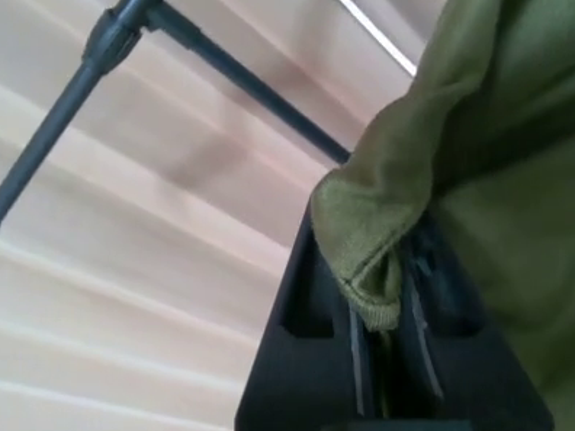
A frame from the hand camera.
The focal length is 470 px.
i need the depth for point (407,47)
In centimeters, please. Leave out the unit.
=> 72.7
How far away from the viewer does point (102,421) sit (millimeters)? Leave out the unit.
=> 1053
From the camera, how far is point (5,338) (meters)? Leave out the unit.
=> 0.853
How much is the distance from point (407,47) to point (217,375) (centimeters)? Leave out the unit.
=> 76.0
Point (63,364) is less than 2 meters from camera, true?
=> yes
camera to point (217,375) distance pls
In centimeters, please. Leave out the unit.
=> 104.1
